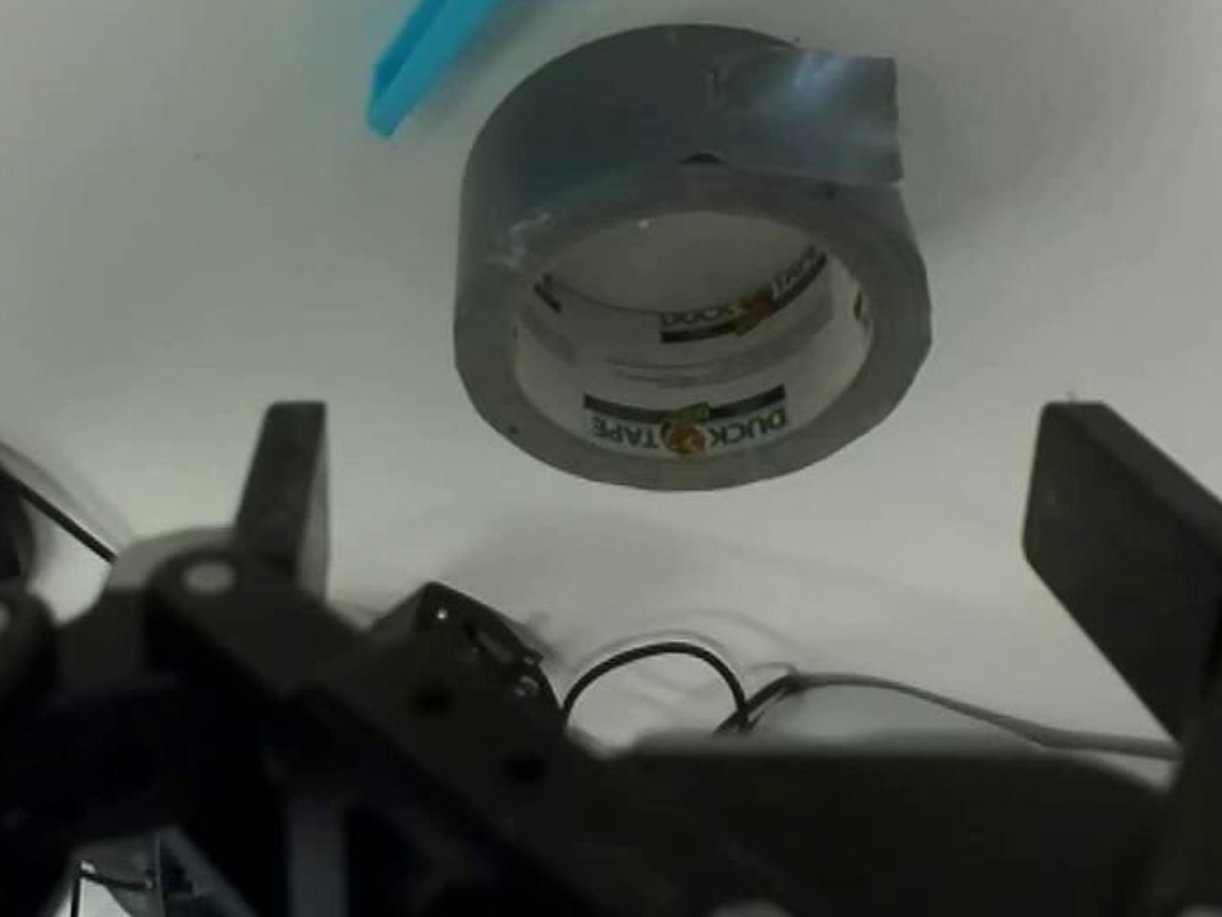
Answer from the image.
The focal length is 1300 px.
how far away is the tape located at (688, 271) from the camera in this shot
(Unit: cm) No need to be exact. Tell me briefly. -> 34 cm.
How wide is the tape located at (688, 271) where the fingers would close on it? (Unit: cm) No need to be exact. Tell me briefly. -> Around 10 cm across.
